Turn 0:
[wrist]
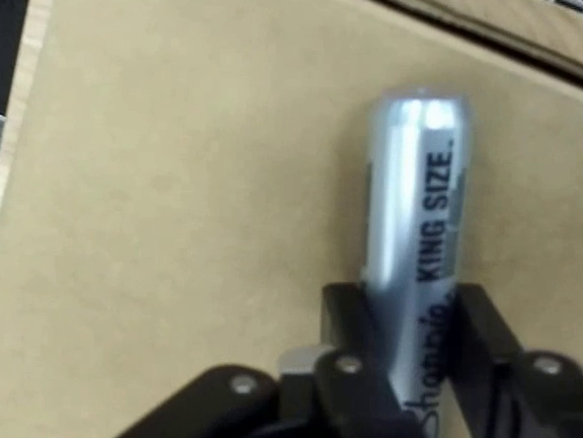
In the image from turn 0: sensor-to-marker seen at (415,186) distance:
15 centimeters
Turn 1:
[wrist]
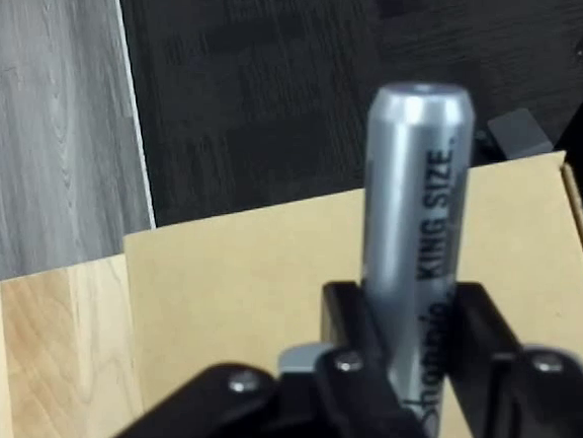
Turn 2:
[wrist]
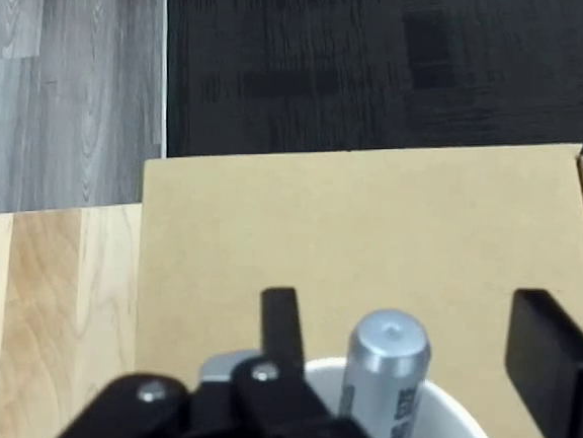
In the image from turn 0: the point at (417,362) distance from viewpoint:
16 centimeters
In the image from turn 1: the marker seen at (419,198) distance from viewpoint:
15 centimeters
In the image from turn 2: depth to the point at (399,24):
154 centimeters
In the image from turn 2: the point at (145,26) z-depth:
155 centimeters
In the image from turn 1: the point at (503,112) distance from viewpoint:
136 centimeters
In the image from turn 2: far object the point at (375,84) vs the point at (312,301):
the point at (375,84)
